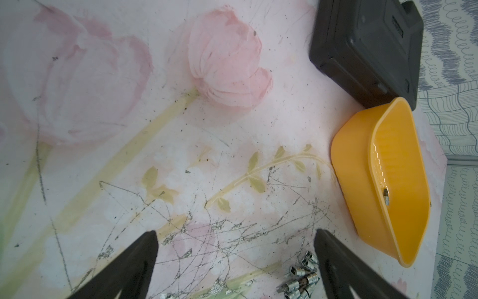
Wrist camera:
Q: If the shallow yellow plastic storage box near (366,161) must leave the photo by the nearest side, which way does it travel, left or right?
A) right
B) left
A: A
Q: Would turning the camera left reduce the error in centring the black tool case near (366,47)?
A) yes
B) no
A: B
